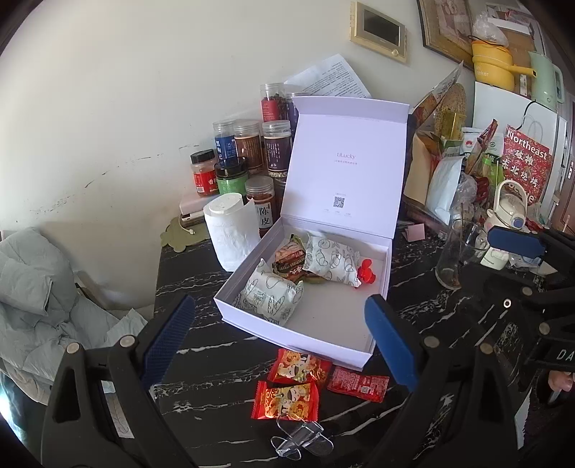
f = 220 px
- the white box seen at (298, 338) z-depth: 9.7 inches
- measured depth of the red clip seen at (367, 272): 13.3 inches
- the brown snack pack seen at (288, 259) z-depth: 14.6 inches
- the spot at (294, 222) distance from viewpoint: 17.1 inches
- nearest pick (the paper roll seen at (232, 230), the spot at (103, 323)): the paper roll seen at (232, 230)
- depth reading for the spot at (316, 387): 8.1 inches
